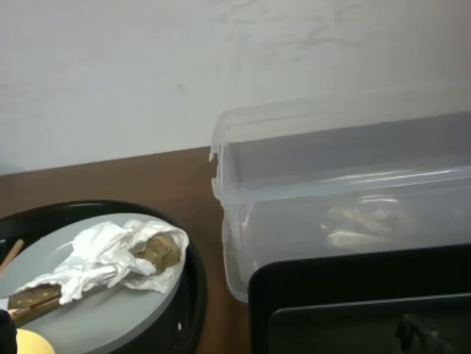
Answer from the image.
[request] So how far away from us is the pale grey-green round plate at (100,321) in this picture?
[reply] 33.5cm
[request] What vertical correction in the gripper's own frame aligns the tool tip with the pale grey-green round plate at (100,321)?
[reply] down 17.1cm
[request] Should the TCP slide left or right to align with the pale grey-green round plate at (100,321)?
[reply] left
